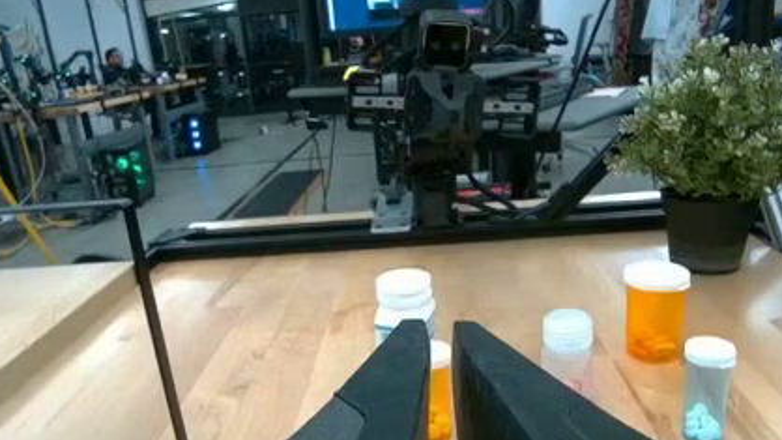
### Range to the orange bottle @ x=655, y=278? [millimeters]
441mm

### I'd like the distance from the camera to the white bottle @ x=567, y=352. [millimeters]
393mm

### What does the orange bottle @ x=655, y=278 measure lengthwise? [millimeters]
74mm

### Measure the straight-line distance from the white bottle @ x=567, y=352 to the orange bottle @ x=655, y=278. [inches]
4.1in

